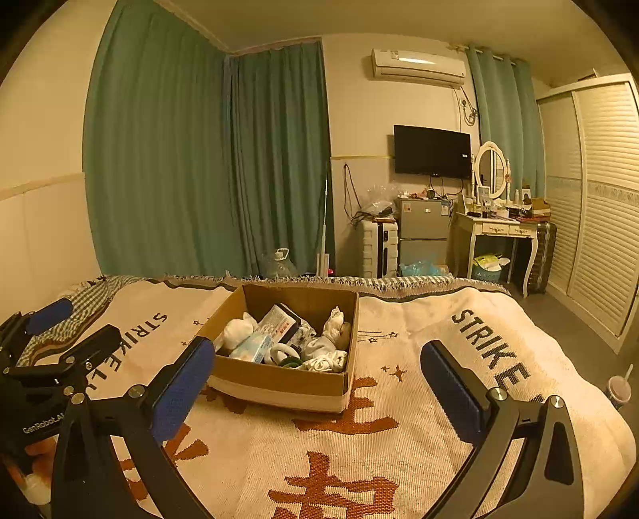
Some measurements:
At which pixel can you see a wall television, and how far away, in meters? (432,151), 1.8 m
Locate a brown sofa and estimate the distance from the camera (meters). brown sofa not found
How far is point (187,430) away from point (136,205) (meters)? Just the number. 1.2
Point to the blanket. (399,439)
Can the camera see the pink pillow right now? no
Give the depth of the dressing table relative to the camera. [meters] Just the number. 1.5
